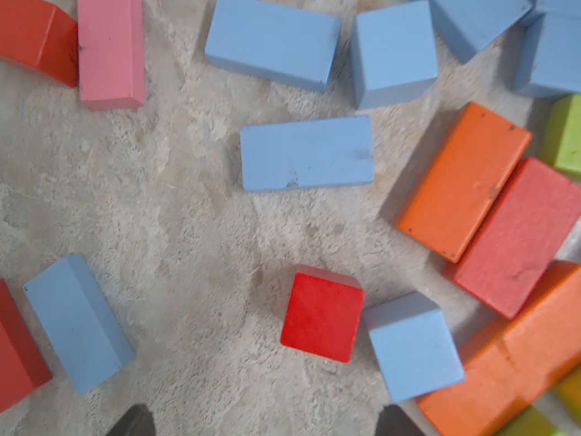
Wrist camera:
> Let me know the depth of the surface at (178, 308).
18.7 cm.
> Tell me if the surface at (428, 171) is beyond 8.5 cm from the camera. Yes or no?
Yes.
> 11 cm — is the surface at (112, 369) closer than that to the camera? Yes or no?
No.
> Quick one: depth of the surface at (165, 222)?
18.6 cm.
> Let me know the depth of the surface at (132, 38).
17.0 cm.
